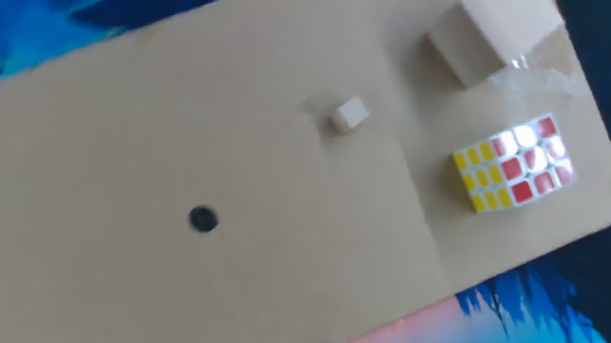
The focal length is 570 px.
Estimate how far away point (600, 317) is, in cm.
48.5
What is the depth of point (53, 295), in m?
0.430
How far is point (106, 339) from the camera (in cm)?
43.4
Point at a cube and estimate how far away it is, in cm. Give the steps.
Pixel: (516, 167)
Edge pixels: (501, 132), (530, 203)
Span in pixels = √((530 - 501)² + (203 - 132)²) = 77 px
Physical span ≈ 5.6 cm
Distance = focal length × physical span / span in pixels = 570 × 5.6 / 77 = 41.5 cm
